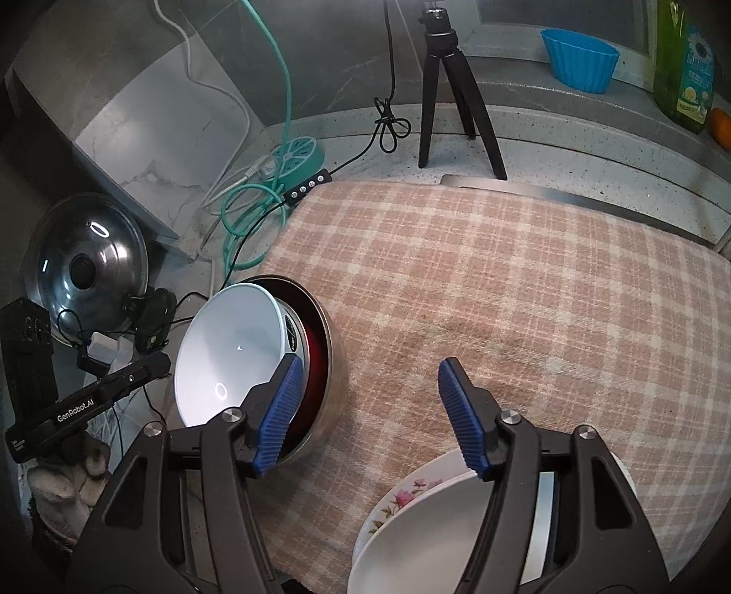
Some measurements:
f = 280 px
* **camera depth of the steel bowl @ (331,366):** 15.6 cm
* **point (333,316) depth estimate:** 24.9 cm
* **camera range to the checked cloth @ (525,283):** 20.1 cm
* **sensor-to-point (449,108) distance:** 32.2 cm
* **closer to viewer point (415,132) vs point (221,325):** point (221,325)
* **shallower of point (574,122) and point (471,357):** point (471,357)
